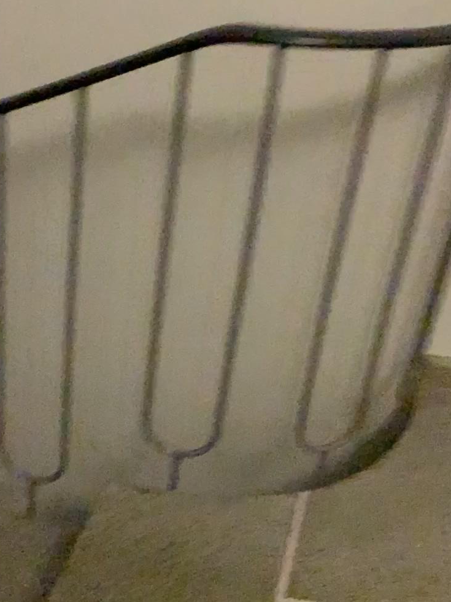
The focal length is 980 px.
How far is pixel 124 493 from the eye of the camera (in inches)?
72.7

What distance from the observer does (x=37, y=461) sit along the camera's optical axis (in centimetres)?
248

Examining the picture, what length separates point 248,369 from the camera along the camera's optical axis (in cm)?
227

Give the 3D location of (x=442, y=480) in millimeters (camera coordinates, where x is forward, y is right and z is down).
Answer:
(2067, 454, 375)

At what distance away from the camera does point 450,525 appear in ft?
6.26

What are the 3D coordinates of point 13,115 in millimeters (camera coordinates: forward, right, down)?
(2027, -442, -387)

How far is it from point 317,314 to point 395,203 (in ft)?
0.95

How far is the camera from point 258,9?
1.87 m

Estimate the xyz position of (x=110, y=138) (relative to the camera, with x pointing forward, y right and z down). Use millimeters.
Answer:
(2035, -241, -339)

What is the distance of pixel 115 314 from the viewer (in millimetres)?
2255

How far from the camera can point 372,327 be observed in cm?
225

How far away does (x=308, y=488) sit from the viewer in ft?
6.50

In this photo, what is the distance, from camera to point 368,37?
1861 millimetres
